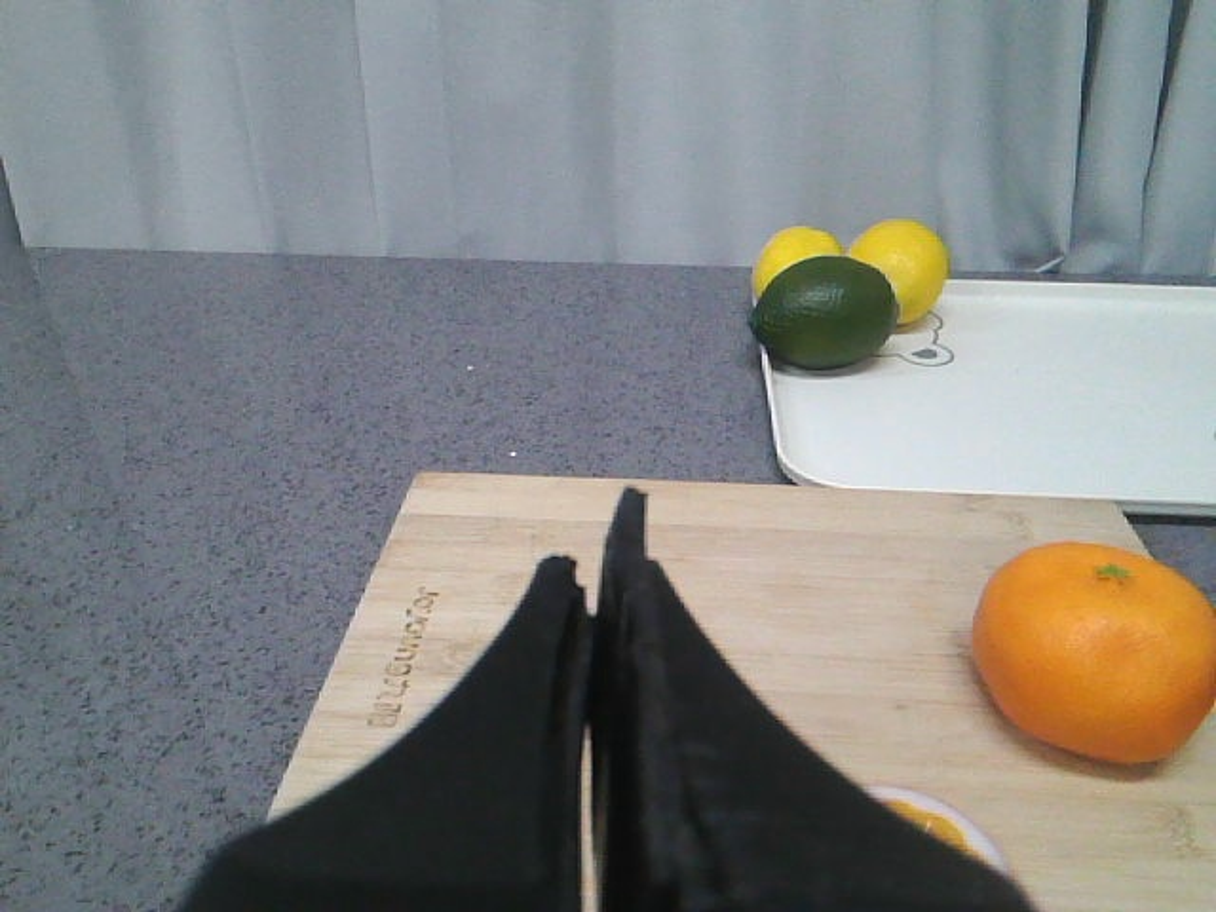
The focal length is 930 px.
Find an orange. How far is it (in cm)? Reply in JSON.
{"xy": [1091, 635], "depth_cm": 29.1}
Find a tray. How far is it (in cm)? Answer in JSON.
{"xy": [1032, 388], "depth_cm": 55.2}
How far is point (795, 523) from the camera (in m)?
0.416
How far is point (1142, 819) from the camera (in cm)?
29.0
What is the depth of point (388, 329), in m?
0.628
